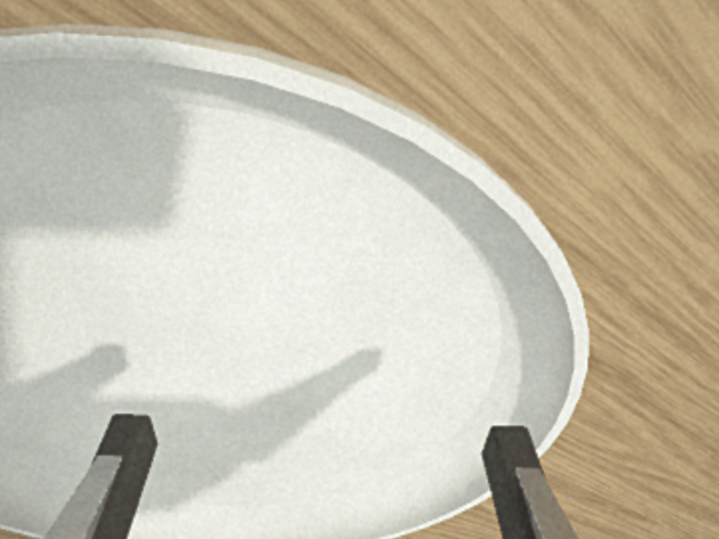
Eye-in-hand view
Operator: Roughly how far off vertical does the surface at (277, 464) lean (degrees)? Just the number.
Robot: 90
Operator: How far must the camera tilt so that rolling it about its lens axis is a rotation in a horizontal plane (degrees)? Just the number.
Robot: 42
